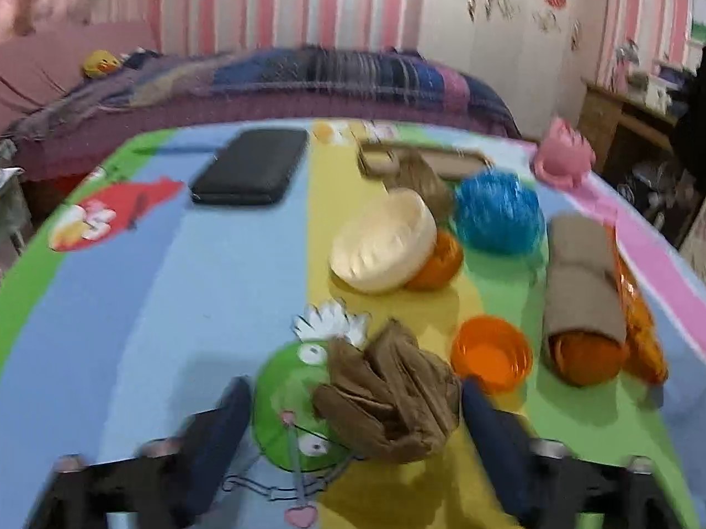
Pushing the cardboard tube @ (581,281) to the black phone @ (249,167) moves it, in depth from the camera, farther
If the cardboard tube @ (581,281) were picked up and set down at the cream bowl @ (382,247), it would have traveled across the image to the left.
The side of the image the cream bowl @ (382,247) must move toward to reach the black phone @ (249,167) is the left.
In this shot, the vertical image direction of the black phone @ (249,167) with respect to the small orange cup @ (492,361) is up.
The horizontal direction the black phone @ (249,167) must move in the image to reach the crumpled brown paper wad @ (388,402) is right.
